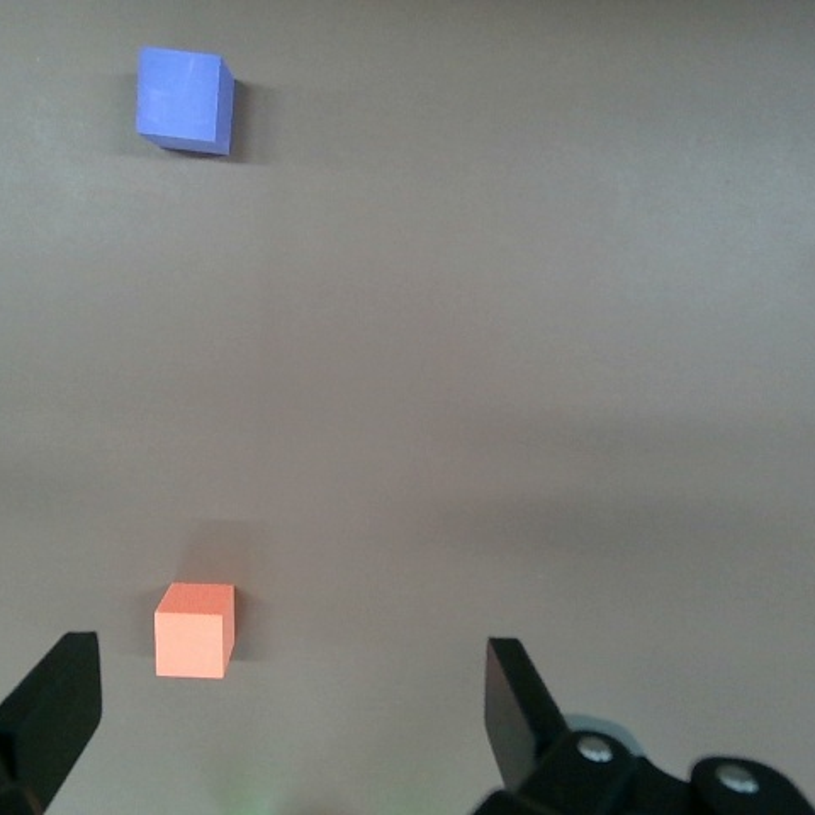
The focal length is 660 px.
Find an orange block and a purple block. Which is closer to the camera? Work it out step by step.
Orange block: pixel (194, 629), depth ≈ 57.8 cm
Purple block: pixel (184, 101), depth ≈ 48.4 cm
Comparison: 48.4 < 57.8
Closer to the camera: purple block
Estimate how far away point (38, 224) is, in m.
0.558
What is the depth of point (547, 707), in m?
0.116
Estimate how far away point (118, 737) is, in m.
0.667
